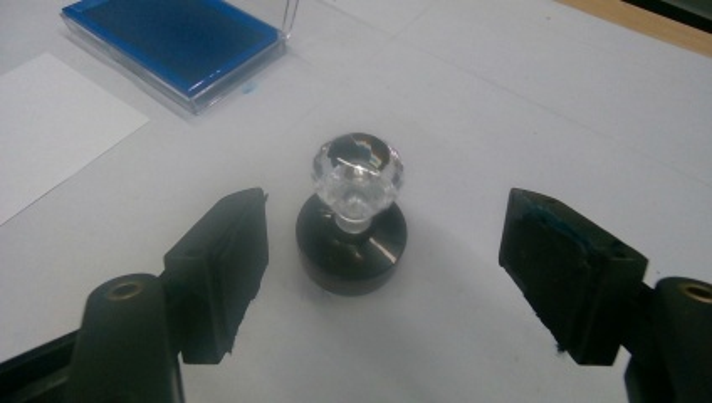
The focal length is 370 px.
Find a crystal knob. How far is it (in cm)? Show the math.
Location: (356, 173)
Edge pixels: (322, 202), (396, 152)
Size in pixels = √((396 − 322)² + (202 − 152)²) = 89 px
Physical size ≈ 3.3 cm
Depth = focal length × physical size / size in pixels = 370 × 3.3 / 89 = 13.7 cm
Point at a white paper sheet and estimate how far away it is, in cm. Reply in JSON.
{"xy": [66, 121], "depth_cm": 22.2}
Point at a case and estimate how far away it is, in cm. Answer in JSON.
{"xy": [192, 46], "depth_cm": 24.6}
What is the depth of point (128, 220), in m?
0.190
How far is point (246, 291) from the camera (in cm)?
8.7
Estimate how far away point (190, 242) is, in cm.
7.3
